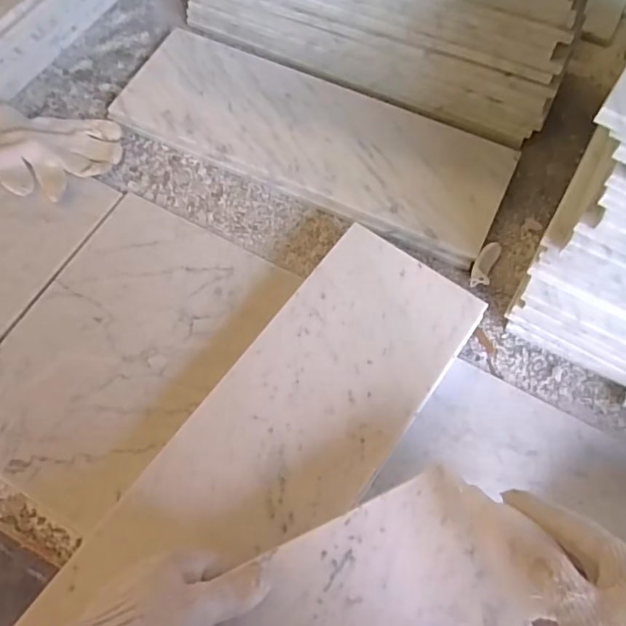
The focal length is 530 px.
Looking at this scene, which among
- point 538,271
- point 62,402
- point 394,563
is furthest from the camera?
point 62,402

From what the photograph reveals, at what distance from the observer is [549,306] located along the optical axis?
434 mm

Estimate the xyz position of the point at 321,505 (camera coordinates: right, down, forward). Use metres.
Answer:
(0.007, 0.155, 0.428)

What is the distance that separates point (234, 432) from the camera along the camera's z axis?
450mm

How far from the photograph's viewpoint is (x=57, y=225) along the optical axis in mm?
572

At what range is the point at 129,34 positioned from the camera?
27.75 inches

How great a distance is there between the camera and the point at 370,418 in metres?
0.455

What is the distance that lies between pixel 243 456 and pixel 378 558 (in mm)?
135

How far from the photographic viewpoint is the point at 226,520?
42.2cm

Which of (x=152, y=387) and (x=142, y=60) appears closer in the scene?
(x=152, y=387)

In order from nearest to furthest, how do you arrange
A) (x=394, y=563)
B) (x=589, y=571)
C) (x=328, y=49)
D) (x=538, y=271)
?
(x=589, y=571) → (x=394, y=563) → (x=538, y=271) → (x=328, y=49)

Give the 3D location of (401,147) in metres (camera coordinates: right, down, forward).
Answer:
(0.100, -0.188, 0.602)

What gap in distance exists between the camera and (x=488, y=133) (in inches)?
24.78

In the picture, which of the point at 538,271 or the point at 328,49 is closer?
the point at 538,271

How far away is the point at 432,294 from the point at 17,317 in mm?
412

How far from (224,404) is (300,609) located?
0.559ft

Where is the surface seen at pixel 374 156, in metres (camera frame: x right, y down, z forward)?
(0.070, -0.178, 0.601)

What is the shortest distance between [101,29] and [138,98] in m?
0.165

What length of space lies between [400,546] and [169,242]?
37.5 cm

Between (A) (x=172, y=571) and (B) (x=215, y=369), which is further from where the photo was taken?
(B) (x=215, y=369)

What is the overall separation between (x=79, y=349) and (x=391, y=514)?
0.336 m

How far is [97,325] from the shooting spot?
0.530 metres

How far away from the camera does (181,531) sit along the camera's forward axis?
41.6 cm
